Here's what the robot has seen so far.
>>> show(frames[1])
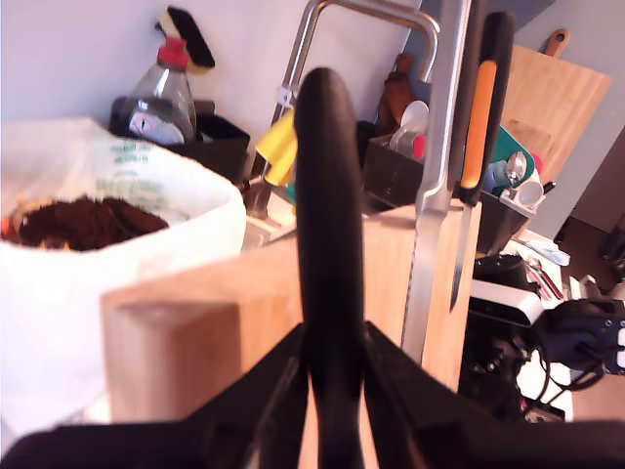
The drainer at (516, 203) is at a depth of 854mm.
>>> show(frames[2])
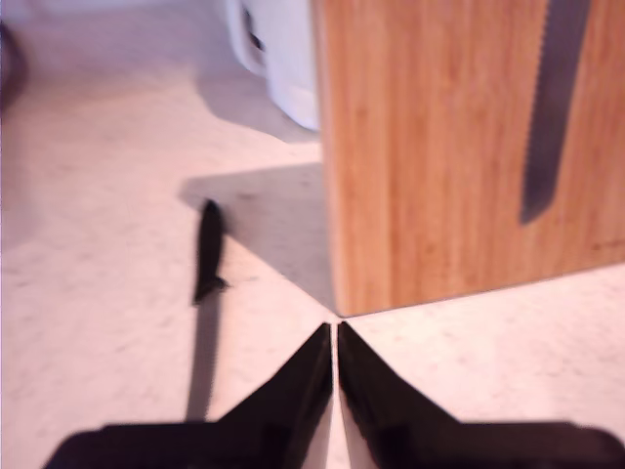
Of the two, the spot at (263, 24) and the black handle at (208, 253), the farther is the spot at (263, 24).
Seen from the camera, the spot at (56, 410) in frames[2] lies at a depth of 274mm.
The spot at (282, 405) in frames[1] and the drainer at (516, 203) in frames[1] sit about 857mm from each other.
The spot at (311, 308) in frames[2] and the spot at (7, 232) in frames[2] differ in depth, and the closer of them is the spot at (311, 308) in frames[2].
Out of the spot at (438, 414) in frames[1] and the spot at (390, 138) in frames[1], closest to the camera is the spot at (438, 414) in frames[1].
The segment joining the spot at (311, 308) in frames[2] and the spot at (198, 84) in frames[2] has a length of 397mm.
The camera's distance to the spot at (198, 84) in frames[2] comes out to 589mm.
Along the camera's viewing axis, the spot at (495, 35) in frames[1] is 273mm out.
